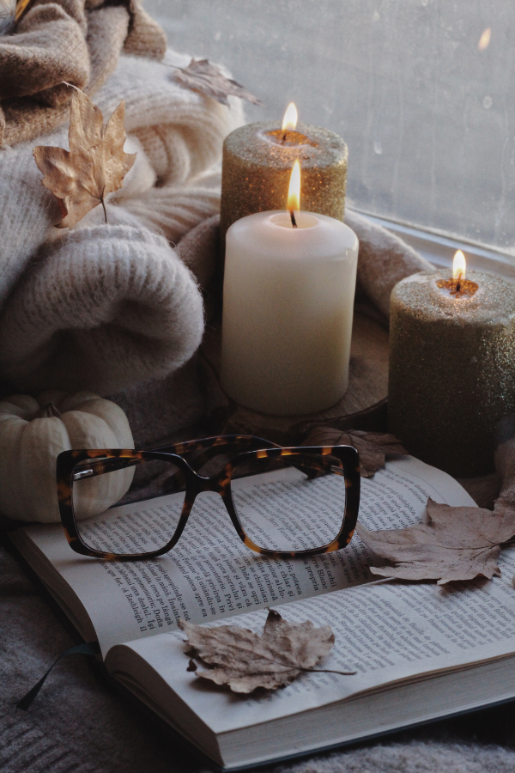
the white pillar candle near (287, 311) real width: 7 cm.
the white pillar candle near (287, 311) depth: 58 cm.
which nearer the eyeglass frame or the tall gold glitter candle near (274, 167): The eyeglass frame.
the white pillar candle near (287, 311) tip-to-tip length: 11 cm.
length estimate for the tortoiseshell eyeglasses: 14 cm.
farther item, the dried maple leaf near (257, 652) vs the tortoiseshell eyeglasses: The tortoiseshell eyeglasses.
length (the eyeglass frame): 14 cm.
